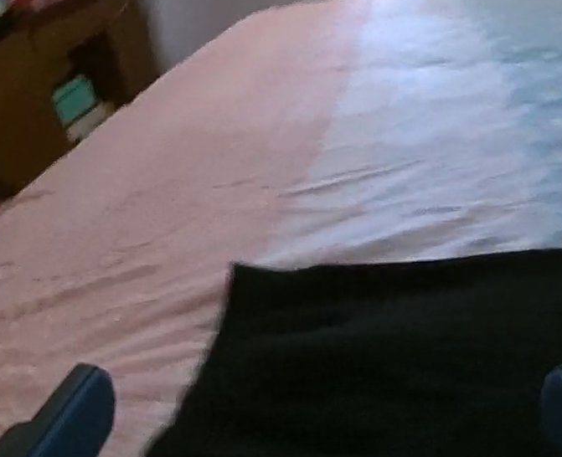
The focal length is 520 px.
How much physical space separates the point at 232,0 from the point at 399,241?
213.6 cm

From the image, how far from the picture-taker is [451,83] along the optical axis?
2.090ft

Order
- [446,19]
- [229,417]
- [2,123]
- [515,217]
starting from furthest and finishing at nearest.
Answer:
[2,123]
[446,19]
[515,217]
[229,417]

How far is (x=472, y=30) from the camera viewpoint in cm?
83.7

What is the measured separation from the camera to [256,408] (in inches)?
10.46

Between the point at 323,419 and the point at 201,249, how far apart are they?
203mm

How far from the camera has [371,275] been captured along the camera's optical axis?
13.50 inches

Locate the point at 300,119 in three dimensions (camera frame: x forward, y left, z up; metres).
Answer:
(0.621, -0.023, 0.134)

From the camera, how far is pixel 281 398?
0.270m

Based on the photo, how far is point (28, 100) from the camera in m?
1.639

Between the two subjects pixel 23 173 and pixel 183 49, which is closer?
pixel 23 173

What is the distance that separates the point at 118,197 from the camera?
20.79 inches

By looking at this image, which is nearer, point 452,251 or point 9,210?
point 452,251

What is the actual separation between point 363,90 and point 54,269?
45.2cm

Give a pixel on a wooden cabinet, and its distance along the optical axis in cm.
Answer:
(22, 89), 159.9 cm

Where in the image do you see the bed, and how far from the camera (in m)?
(507, 120), 0.517 m

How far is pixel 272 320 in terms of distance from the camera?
0.324 metres

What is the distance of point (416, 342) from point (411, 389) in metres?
0.034

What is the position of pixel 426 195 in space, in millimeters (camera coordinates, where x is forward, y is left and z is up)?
(432, -126, 29)
